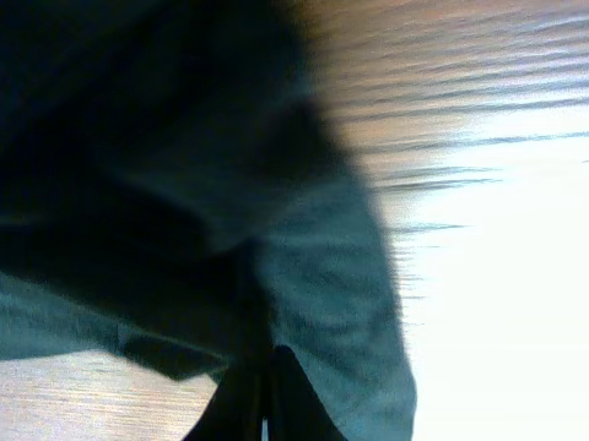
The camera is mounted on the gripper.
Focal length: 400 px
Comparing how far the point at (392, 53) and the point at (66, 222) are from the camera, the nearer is the point at (392, 53).
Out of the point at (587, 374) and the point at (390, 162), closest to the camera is the point at (390, 162).
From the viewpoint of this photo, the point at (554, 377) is 113 mm away.
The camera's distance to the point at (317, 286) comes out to 102 mm.
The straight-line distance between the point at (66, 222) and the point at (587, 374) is 144 mm.
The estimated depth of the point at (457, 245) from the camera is 95 mm.
